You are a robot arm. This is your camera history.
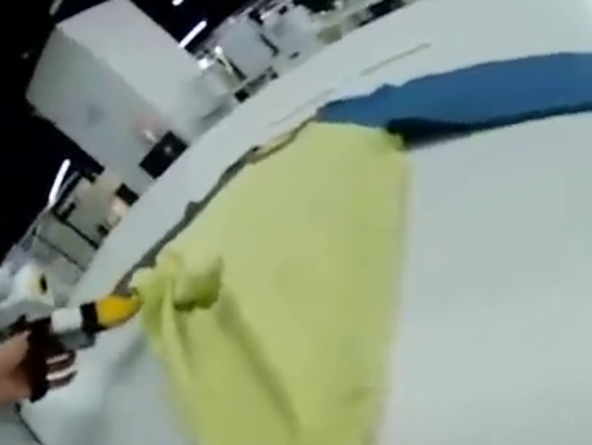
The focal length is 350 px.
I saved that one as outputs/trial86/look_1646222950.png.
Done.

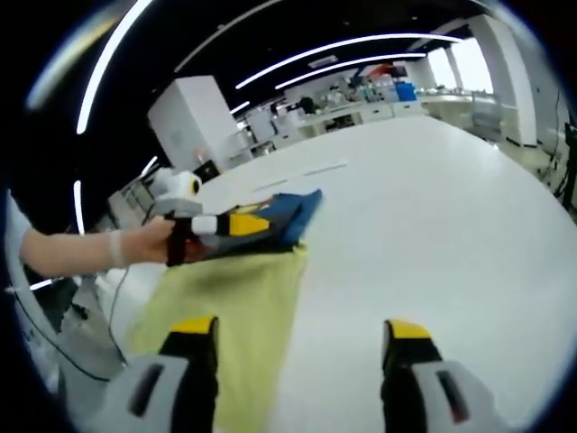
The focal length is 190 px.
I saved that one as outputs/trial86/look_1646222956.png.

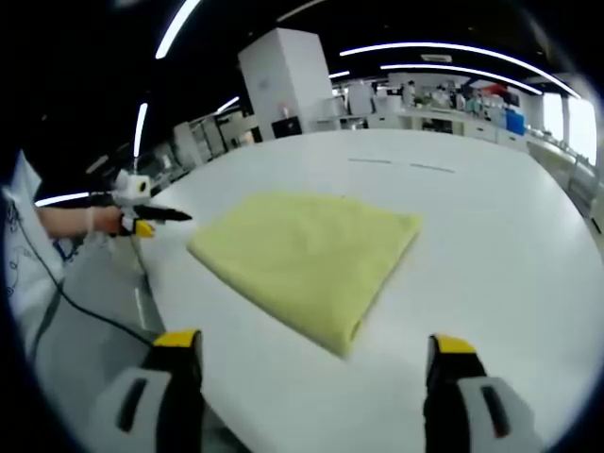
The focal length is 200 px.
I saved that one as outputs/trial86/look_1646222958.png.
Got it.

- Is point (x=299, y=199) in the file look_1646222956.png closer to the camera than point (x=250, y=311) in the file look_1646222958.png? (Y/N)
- N
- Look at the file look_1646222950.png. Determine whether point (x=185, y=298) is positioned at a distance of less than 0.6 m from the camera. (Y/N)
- Y
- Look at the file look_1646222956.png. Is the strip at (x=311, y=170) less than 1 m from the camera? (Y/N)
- Y
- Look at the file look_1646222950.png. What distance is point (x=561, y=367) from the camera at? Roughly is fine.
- 0.08 m
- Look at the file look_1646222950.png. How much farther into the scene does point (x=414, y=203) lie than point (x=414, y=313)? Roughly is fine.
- 0.05 m
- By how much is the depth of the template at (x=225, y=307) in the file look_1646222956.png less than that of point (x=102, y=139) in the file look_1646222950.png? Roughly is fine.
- 2.67 m
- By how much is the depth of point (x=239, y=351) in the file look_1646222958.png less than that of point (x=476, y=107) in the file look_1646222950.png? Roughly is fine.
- 0.07 m
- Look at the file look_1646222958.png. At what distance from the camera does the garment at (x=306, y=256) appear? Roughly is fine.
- 0.24 m
